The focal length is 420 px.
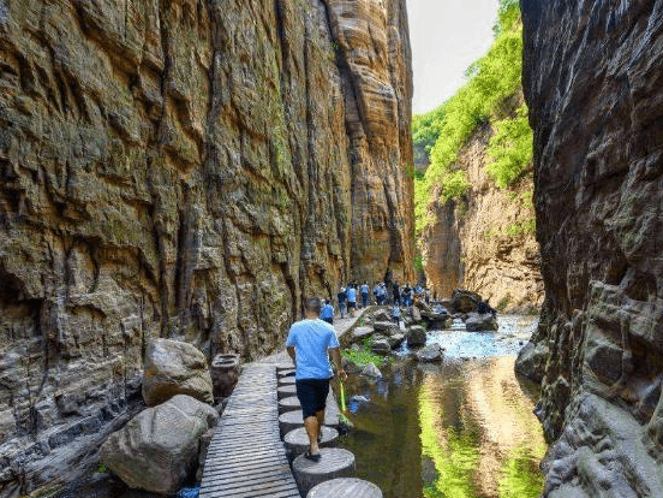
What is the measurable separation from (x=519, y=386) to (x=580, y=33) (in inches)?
397

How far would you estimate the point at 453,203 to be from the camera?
140 ft

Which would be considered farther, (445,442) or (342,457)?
(445,442)

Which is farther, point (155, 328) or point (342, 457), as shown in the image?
point (155, 328)

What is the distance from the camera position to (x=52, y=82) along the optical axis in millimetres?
7924

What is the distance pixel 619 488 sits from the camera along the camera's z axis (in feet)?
12.6

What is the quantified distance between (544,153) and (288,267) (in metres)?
10.7

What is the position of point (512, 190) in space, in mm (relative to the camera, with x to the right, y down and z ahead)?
(12835, -4134, 29592)

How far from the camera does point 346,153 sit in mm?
30719

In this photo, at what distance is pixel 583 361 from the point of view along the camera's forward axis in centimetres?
617

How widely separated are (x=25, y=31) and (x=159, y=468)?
7857mm

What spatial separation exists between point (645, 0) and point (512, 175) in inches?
886

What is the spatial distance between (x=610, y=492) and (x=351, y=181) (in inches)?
1134

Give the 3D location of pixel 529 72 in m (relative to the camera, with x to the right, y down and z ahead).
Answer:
(5.35, -4.76, 11.28)

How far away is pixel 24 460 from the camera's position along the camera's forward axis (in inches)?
272

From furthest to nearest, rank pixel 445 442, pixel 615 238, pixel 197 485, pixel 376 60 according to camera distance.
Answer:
1. pixel 376 60
2. pixel 445 442
3. pixel 197 485
4. pixel 615 238

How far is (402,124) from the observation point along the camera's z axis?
37456 mm

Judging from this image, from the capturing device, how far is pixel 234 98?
14011mm

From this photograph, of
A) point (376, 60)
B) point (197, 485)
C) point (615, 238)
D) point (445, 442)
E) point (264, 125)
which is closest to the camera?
point (615, 238)

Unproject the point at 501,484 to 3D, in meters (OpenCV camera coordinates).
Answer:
(2.98, 4.11, 7.30)

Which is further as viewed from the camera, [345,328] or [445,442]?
[345,328]

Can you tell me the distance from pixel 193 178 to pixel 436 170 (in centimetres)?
3742

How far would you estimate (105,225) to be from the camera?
29.9 feet
